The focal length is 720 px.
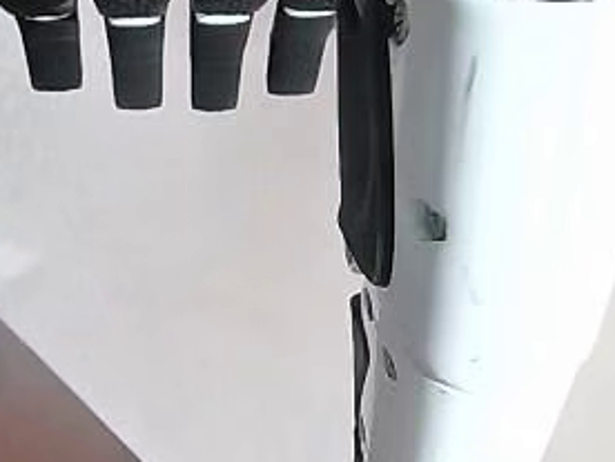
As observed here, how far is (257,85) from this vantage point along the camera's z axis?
39.40 inches

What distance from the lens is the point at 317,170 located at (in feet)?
3.75

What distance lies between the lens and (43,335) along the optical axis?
0.79 m

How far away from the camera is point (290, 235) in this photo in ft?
3.65

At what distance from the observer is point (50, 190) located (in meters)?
0.76

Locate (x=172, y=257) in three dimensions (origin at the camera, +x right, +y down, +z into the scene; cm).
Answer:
(-17.5, 3.5, 92.8)

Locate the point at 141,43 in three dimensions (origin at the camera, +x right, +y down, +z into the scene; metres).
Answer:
(-0.042, -0.048, 0.177)

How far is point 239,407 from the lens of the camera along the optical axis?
108.1 centimetres

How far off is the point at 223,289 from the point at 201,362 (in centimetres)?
10.4

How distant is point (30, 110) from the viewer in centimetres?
72.2

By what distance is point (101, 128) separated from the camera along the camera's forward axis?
2.624 feet

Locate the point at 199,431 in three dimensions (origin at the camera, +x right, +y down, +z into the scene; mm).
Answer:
(-152, 275, 1022)

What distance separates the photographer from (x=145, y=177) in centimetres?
86.6
